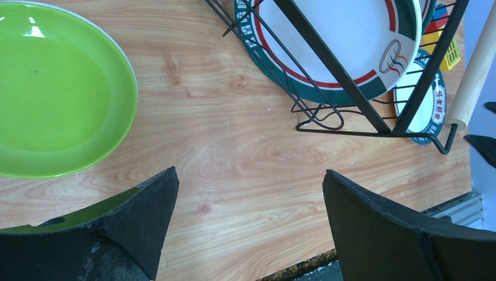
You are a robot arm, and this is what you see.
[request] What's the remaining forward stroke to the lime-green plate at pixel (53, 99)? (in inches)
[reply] Approx. 3.8 in.
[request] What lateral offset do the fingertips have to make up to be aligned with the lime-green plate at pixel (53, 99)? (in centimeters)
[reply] Left 18.6 cm.
